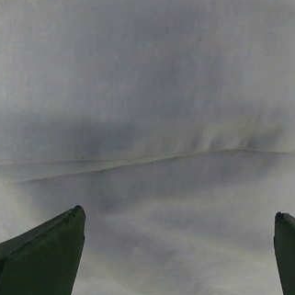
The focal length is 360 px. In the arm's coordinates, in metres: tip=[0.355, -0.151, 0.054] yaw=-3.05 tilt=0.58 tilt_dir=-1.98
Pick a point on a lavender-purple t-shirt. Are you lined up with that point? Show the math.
Lavender-purple t-shirt: pixel (194, 74)
Where the gripper would land: (158, 183)
Offset right in the picture ≈ 0.018 m
Offset up in the picture ≈ 0.054 m
Picture right, in the arm's axes = (cos(yaw), sin(yaw)) = (cos(-3.05), sin(-3.05)) = (-0.996, -0.091)
Picture up, in the arm's axes = (-sin(yaw), cos(yaw)) = (0.091, -0.996)
Move = offset right × picture right + offset up × picture up = 0.018 × (-0.996, -0.091) + 0.054 × (0.091, -0.996) = (-0.013, -0.055) m
New position = tip + move = (0.355, -0.151) + (-0.013, -0.055) = (0.342, -0.206) m
Length of the move = √((-0.013)² + (-0.055)²) = 0.057 m
Lined up (within 0.02 m)? 0.057 ≥ 0.02, so no
